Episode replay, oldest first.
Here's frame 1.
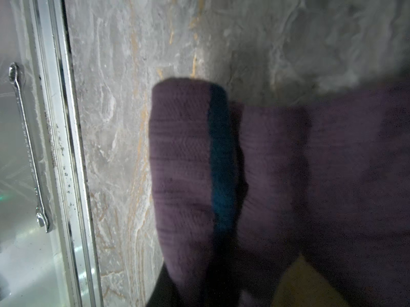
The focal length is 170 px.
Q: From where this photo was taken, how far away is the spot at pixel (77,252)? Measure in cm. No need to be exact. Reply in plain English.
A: The spot at pixel (77,252) sits about 17 cm away.
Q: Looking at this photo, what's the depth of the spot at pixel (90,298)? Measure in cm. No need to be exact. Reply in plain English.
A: Depth: 17 cm.
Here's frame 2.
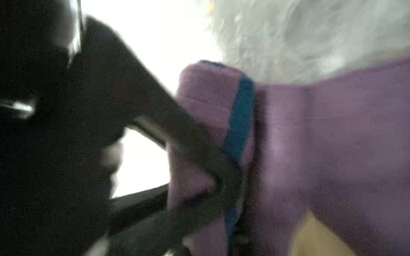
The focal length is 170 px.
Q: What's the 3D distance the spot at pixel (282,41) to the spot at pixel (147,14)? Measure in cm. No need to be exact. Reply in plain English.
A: About 10 cm apart.
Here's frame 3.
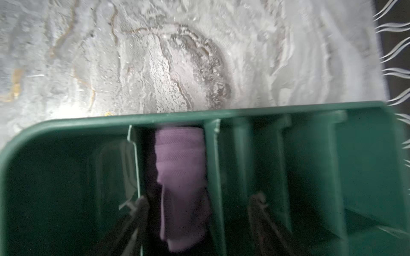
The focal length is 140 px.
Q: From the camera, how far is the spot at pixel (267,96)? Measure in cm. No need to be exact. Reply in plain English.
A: Somewhere near 21 cm.
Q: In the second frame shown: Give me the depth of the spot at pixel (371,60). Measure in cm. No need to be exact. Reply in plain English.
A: Around 7 cm.
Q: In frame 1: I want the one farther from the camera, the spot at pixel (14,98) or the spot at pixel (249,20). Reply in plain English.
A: the spot at pixel (14,98)
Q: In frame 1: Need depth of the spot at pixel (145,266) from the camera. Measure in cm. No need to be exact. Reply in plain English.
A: 13 cm or so.
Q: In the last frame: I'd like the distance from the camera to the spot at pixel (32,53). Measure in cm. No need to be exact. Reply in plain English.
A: It's 15 cm away.
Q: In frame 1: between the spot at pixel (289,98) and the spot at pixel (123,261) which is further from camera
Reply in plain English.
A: It's the spot at pixel (123,261).
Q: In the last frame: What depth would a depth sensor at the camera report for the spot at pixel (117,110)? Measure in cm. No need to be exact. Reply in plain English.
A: Looks like 16 cm.
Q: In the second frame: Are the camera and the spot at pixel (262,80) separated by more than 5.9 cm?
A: Yes
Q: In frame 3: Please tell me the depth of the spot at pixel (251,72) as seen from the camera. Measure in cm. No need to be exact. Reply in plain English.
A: 20 cm from the camera.
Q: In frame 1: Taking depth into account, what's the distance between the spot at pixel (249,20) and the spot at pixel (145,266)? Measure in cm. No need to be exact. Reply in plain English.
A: About 16 cm apart.
